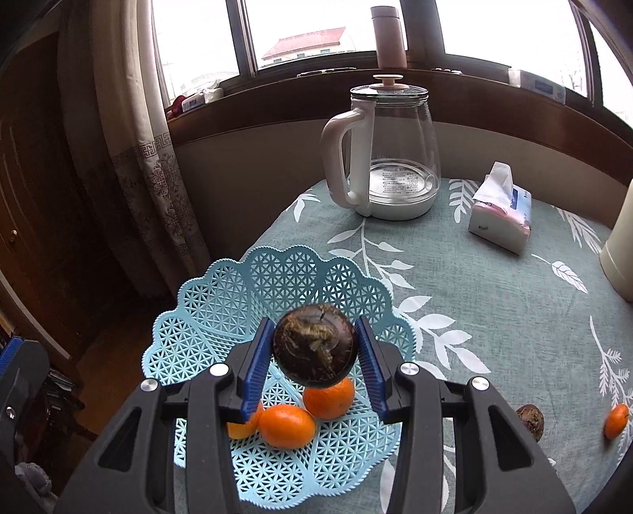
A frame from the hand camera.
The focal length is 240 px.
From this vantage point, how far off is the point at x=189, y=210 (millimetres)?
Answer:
811 millimetres
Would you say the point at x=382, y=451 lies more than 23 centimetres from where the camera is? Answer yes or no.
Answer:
no
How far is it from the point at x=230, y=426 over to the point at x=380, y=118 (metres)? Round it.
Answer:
0.35 metres
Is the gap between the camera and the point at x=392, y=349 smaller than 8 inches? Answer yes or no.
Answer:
yes
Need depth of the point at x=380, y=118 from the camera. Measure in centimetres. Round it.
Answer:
26 centimetres
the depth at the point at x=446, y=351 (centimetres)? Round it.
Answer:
19 centimetres
